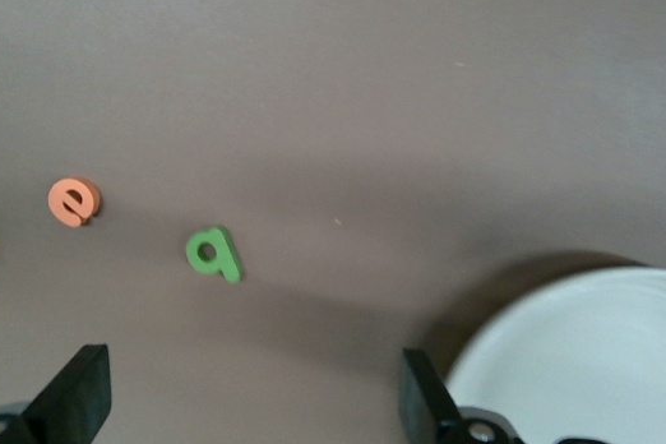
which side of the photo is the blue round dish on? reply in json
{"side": "right", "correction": "the round dish is white, not blue"}

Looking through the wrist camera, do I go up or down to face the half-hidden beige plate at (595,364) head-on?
down

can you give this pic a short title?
toy letters and a dish

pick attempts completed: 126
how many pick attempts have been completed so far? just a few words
126 pick attempts

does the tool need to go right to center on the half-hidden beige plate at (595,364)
yes

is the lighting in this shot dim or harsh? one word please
dim

